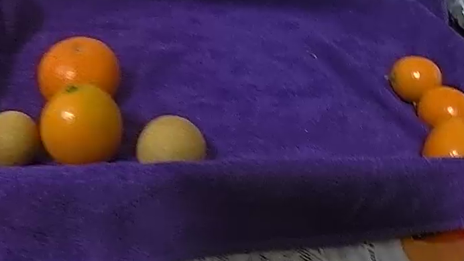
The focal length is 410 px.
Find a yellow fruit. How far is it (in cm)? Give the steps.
Location: (168, 139)
Endpoints: (137, 140), (203, 137)
Apparent span = sqrt((203 - 137)^2 + (140 - 137)^2) = 66 px
True span ≈ 2.6 cm
Depth = focal length * true span / apparent span = 410 * 2.6 / 66 = 16.2 cm
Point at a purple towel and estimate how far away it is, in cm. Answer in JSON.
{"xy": [276, 63], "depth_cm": 25.0}
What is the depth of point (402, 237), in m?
0.180
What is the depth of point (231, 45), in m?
0.253
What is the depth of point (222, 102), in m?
0.210
